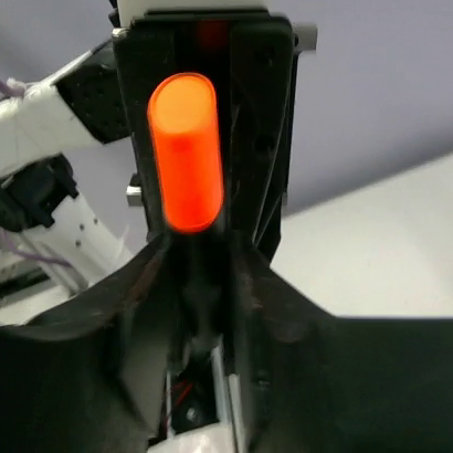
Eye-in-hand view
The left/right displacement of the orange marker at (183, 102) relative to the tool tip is 0.3 cm left.
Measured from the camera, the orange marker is 10.6 cm away.
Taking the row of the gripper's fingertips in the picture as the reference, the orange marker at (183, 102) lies above it.
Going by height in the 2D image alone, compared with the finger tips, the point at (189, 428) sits lower.
